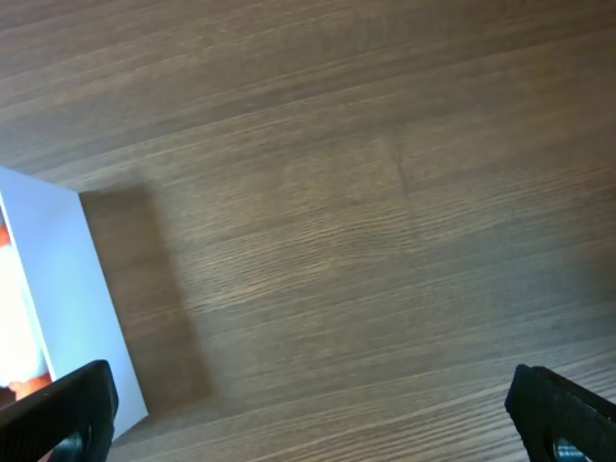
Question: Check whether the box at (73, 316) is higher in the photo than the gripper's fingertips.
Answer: yes

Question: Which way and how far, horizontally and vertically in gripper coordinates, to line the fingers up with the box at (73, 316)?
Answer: left: 168 mm / down: 96 mm

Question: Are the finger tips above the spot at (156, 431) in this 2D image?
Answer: yes

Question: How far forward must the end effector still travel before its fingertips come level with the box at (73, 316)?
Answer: 154 mm

